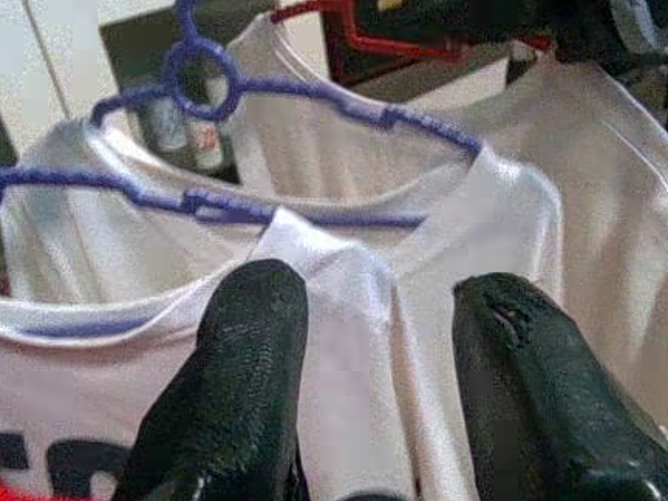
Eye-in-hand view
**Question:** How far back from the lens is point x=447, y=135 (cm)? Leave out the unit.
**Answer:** 29.8

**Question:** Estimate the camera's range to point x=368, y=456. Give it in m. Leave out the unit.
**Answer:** 0.275

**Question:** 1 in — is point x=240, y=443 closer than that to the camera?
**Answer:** nope

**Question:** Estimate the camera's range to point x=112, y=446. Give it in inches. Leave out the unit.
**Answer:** 10.8

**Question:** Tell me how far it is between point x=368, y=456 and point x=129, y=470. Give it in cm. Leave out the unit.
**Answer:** 22.4

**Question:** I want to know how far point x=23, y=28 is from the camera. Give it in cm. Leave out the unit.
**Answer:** 58.4

